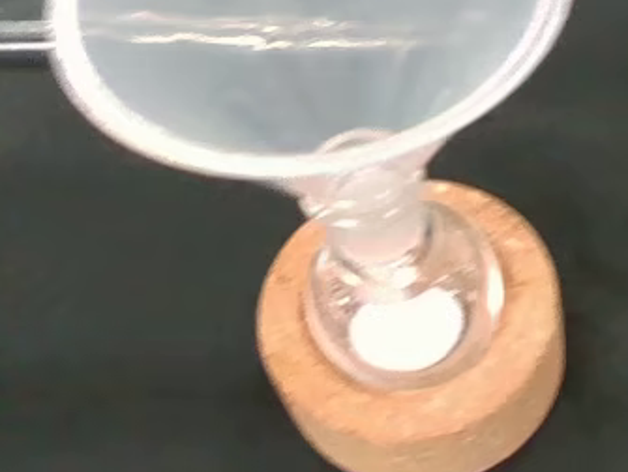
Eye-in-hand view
Query: Now determine: the point at <246, 345> or the point at <358, 259>, which is farther from the camera?
A. the point at <358, 259>
B. the point at <246, 345>
Result: B. the point at <246, 345>
Query: What's the distance to the point at <314, 313> from the camera position?
A. 6.7 cm
B. 13.9 cm
C. 60.0 cm
D. 28.8 cm
Result: D. 28.8 cm
Query: Compute the norm of the vector from the small round-bottom flask seen at <390, 285> to the point at <314, 313>.
A. 5.0 cm
B. 2.7 cm
Result: B. 2.7 cm
